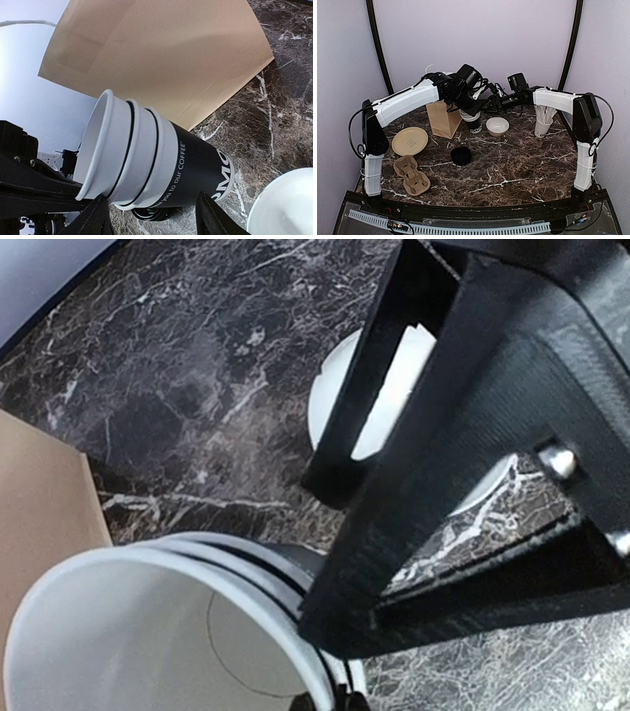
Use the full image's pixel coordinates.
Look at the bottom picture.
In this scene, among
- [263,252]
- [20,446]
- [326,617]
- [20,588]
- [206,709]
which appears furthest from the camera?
[263,252]

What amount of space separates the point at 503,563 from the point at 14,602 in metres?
0.20

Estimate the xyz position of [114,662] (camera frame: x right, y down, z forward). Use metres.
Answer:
(-0.060, 0.057, 0.131)

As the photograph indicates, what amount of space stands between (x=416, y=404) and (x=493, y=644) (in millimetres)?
262

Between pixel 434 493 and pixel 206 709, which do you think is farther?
pixel 206 709

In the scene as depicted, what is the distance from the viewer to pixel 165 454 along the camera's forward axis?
33.3 centimetres

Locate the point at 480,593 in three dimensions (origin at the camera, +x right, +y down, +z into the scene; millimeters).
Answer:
(31, 22, 86)

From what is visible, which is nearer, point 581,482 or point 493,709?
point 581,482

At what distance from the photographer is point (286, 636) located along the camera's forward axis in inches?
3.37

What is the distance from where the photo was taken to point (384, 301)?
124 millimetres

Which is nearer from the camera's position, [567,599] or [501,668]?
[567,599]

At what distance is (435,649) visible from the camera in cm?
28.5

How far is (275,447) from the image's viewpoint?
12.82 inches

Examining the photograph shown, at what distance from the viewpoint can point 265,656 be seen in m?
0.17

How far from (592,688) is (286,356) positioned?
0.31 meters

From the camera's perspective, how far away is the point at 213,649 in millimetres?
174

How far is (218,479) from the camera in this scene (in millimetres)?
325

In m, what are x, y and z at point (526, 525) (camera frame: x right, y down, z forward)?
(0.138, 0.033, 0.295)

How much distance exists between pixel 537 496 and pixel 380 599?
0.24 m

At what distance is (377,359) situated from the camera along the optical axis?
131 mm

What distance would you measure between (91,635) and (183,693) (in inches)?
1.85

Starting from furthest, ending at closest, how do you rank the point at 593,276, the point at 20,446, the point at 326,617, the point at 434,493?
the point at 20,446
the point at 326,617
the point at 434,493
the point at 593,276

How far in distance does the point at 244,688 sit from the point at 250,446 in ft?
0.61
